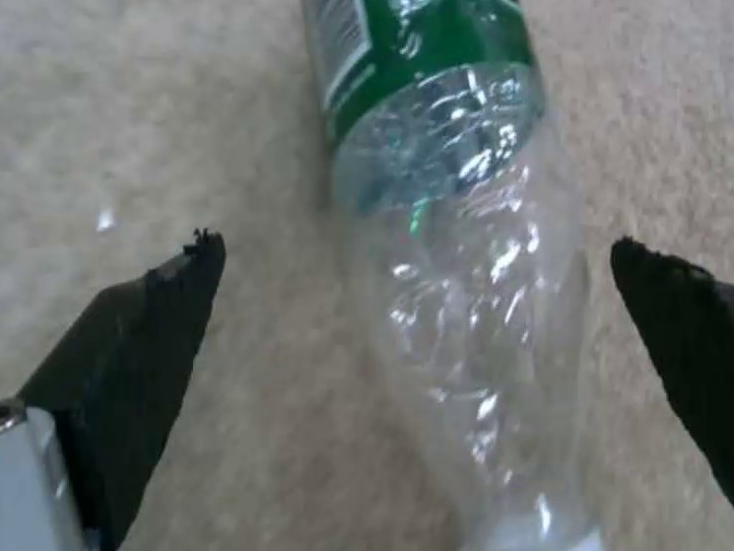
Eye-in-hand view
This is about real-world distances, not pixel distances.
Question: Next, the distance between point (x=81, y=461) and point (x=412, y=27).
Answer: 9.6 centimetres.

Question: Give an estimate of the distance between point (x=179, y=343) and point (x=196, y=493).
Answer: 3.4 centimetres.

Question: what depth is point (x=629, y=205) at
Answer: 17.9 centimetres.

